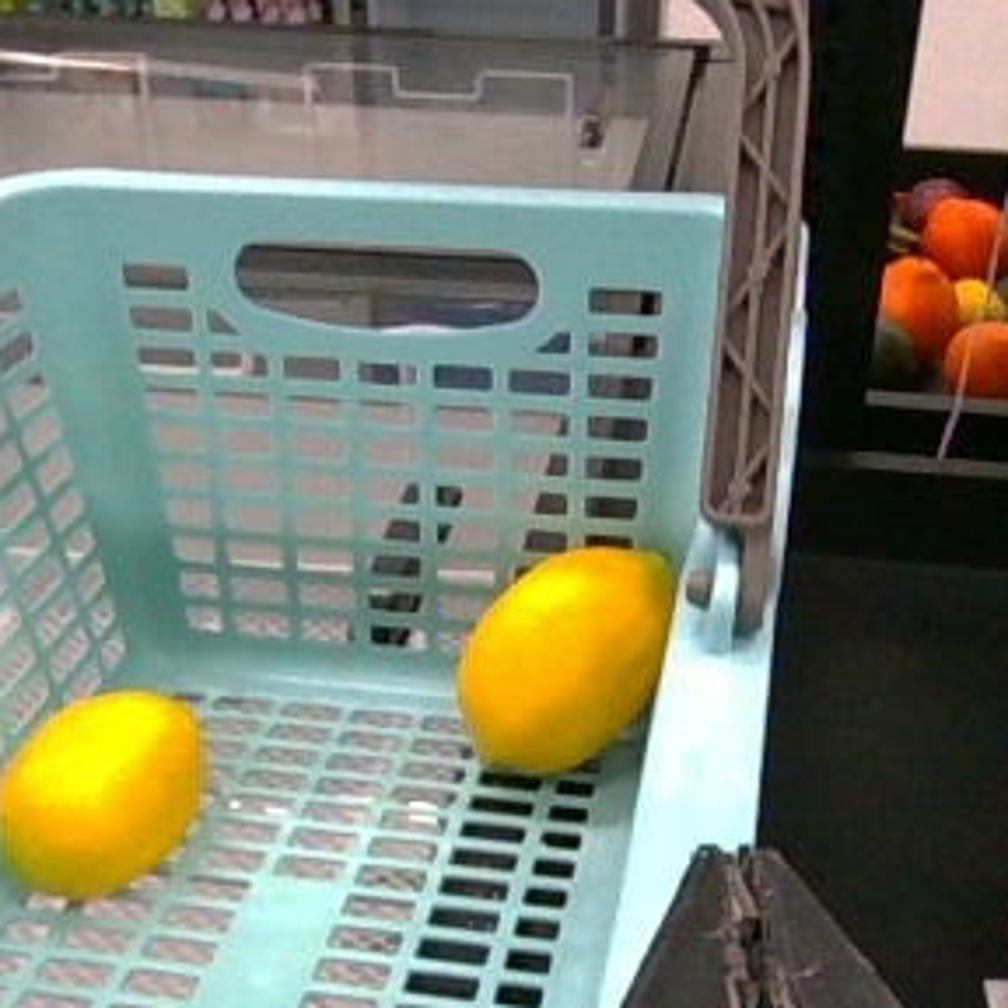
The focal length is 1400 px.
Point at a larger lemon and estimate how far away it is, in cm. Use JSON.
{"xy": [561, 656], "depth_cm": 44.8}
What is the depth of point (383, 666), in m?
0.528
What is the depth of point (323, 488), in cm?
50.5
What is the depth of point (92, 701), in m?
0.441
